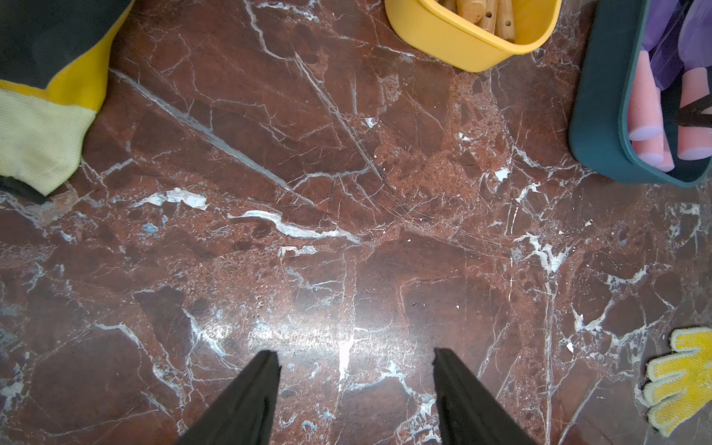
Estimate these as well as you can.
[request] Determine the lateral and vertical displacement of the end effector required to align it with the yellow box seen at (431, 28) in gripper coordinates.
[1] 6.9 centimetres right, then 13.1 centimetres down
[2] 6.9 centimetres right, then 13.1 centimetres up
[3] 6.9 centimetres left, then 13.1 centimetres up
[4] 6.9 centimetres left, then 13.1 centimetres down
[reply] [2] 6.9 centimetres right, then 13.1 centimetres up
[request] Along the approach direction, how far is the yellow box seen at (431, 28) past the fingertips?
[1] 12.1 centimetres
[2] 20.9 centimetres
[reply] [2] 20.9 centimetres
